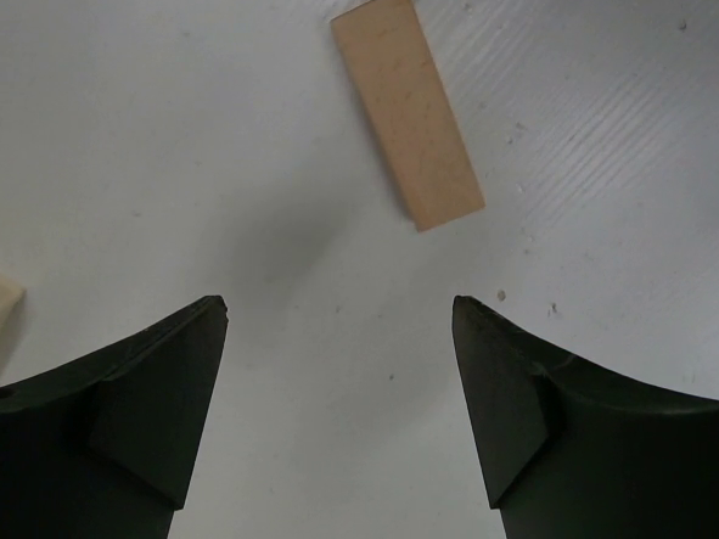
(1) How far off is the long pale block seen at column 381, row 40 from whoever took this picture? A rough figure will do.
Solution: 17 centimeters, roughly.
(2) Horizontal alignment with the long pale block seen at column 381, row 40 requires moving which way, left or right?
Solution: Going by the photo, right.
